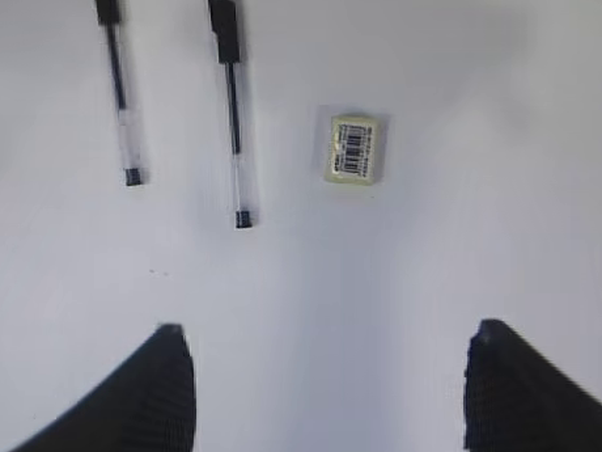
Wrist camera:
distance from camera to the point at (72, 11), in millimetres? The camera is 335 mm from the point at (72, 11).
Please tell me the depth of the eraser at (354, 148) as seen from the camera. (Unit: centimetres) It's about 30.2 cm away.
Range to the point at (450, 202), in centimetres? Estimated at 30.5 cm.
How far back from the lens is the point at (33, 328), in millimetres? Around 348 mm.
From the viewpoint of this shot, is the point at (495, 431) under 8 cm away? No.
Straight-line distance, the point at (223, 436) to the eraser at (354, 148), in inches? About 6.3 in apart.
